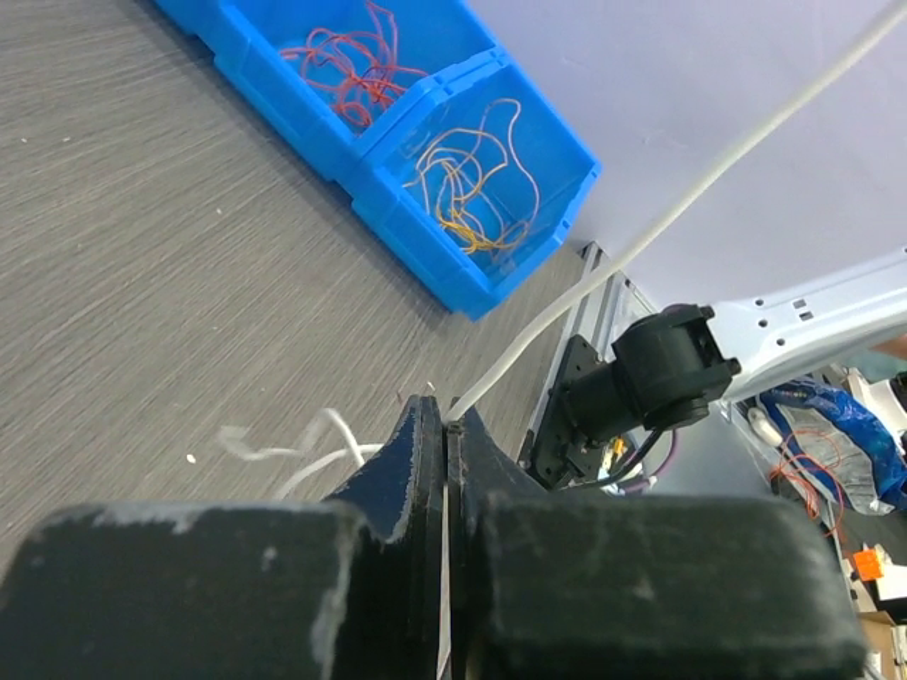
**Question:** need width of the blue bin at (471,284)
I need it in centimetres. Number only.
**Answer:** 14.7

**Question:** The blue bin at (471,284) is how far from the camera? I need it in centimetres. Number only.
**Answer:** 43.8

